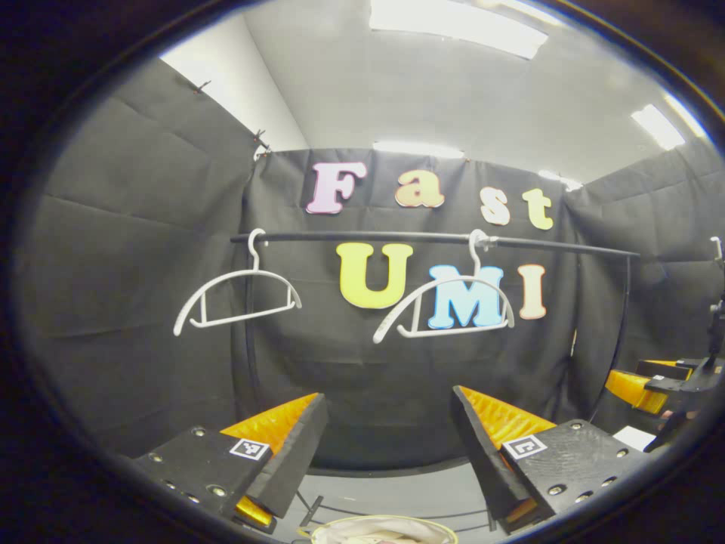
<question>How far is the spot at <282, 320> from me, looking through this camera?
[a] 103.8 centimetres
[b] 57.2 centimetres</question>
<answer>a</answer>
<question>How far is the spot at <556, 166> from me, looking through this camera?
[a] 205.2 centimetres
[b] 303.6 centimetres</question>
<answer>a</answer>
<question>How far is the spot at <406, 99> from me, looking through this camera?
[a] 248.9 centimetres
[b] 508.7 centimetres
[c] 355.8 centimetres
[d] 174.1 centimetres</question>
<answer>d</answer>
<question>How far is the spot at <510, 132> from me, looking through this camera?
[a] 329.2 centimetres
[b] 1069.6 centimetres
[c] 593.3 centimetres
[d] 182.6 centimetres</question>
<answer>d</answer>
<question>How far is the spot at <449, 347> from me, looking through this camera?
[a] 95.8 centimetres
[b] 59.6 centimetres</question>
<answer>a</answer>
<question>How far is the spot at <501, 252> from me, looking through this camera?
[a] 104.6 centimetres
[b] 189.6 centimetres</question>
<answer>a</answer>
